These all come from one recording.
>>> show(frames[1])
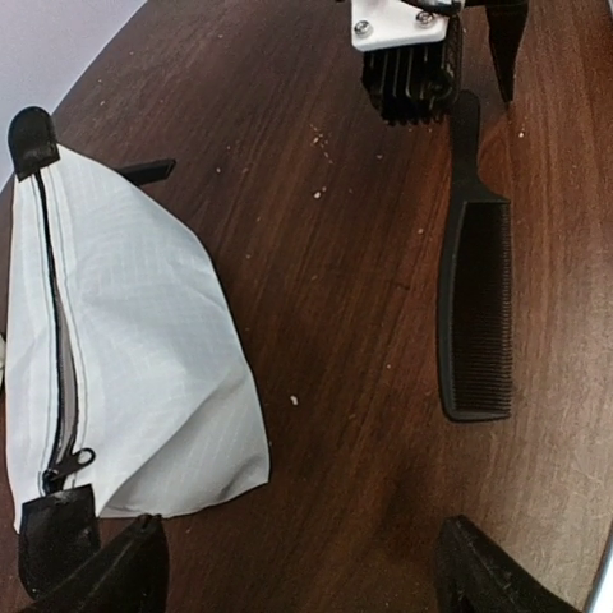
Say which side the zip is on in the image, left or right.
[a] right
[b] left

[b]

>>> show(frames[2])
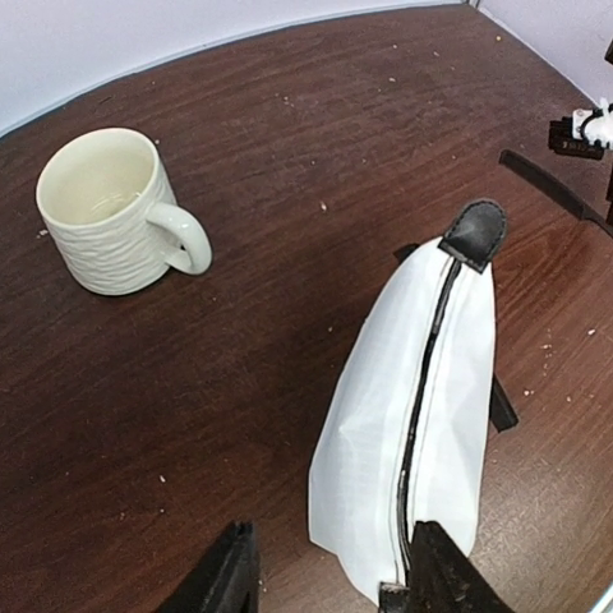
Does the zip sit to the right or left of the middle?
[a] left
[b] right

[b]

